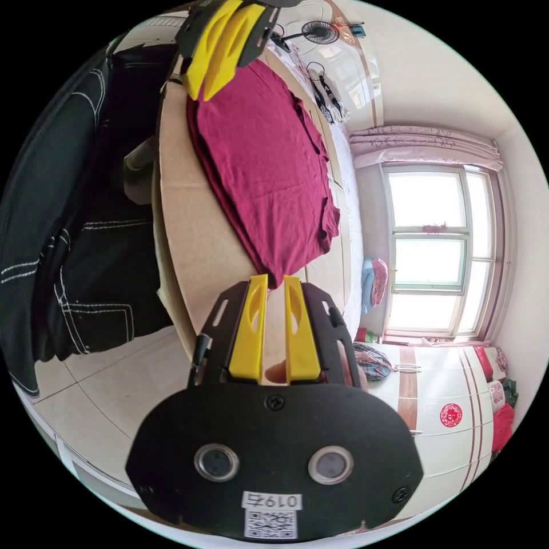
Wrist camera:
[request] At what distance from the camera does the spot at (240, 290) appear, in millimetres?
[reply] 100mm.
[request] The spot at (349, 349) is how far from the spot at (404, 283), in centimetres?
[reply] 342.4cm.
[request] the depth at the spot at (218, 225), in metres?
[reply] 0.189m.
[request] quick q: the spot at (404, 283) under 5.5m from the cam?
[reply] Yep.
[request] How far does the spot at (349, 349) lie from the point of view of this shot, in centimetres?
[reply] 6.8cm.
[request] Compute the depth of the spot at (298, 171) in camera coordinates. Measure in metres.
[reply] 0.345m.
